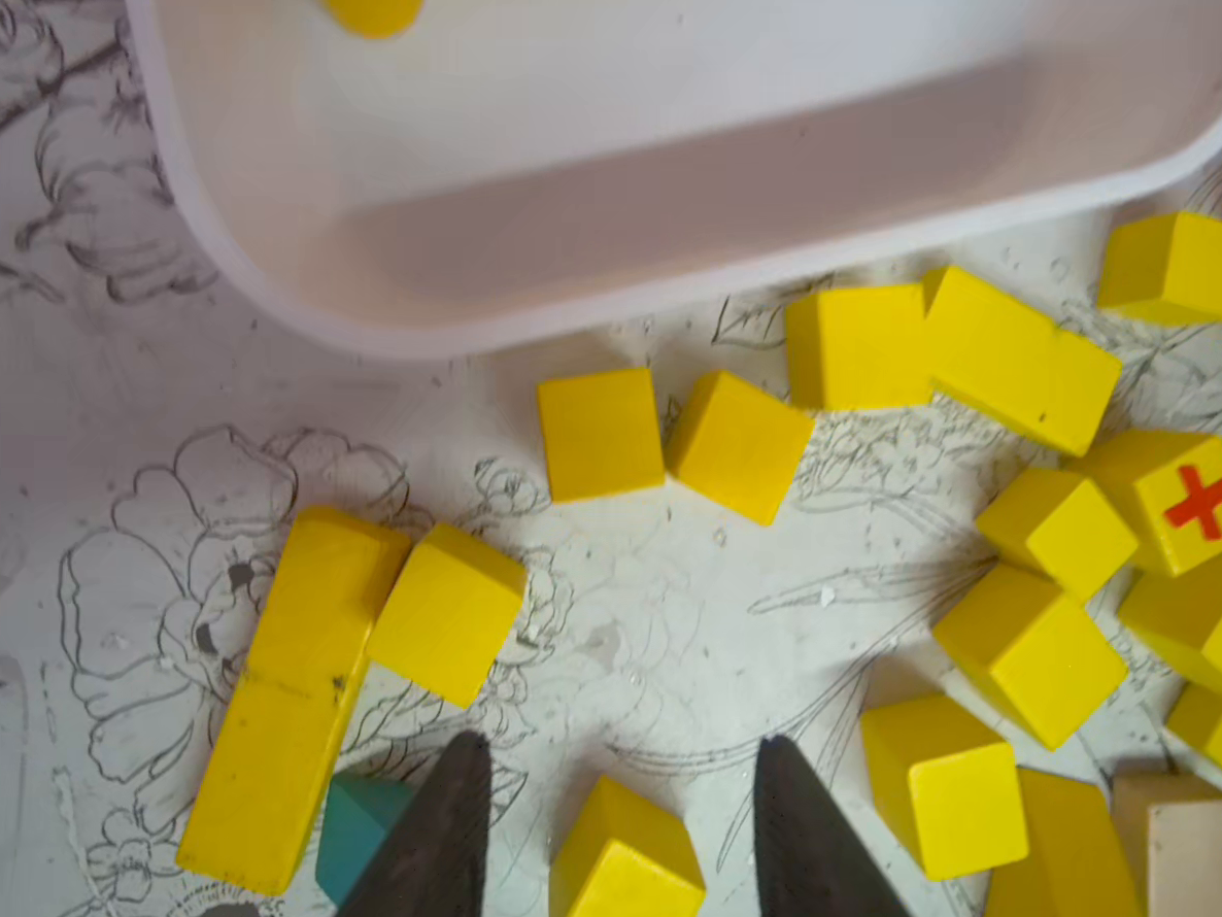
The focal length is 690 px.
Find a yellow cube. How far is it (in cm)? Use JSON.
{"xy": [939, 756], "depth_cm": 18.1}
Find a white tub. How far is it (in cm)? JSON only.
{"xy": [684, 99], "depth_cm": 20.7}
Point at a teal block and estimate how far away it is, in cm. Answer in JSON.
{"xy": [362, 803], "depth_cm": 18.8}
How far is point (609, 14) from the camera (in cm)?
20.6
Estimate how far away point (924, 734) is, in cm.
19.3
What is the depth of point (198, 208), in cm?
13.5
